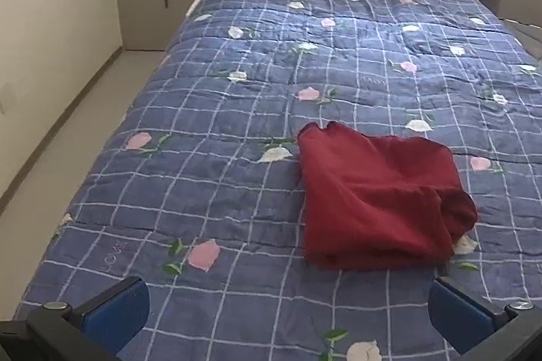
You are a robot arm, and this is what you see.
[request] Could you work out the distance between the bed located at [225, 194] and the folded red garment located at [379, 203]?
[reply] 222 millimetres
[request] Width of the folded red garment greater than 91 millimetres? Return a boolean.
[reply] true
